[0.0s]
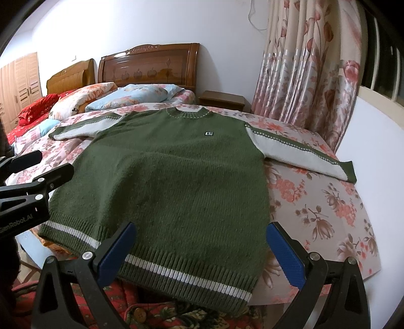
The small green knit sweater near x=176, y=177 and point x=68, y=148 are 37 cm apart.
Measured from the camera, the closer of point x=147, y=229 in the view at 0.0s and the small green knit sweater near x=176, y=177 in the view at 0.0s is point x=147, y=229 in the view at 0.0s.
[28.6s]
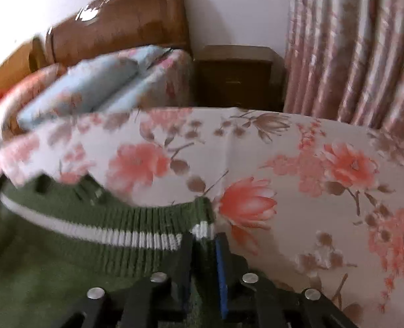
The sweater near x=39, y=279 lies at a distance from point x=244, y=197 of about 19 cm.
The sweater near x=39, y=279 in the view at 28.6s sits 11 cm from the camera.
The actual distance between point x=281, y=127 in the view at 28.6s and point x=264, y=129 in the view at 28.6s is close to 2 cm.
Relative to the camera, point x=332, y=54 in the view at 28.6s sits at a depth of 42 cm.
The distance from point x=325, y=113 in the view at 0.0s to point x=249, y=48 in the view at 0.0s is 138 cm.
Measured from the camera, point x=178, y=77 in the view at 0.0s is 157 cm away.
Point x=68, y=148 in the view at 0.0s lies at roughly 33 cm from the camera.
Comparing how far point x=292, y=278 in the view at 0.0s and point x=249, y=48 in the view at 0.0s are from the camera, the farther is point x=249, y=48 in the view at 0.0s.
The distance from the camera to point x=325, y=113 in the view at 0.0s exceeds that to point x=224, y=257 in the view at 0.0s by 30 cm.
